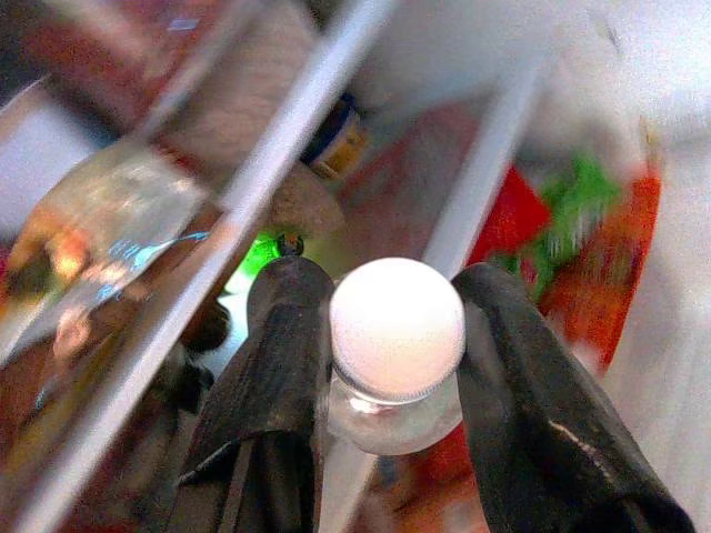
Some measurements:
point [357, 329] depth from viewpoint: 8 cm.
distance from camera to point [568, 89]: 41 cm.
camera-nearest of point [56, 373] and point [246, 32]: Point [56, 373].
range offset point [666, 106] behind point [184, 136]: 17 cm.
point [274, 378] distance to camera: 6 cm.
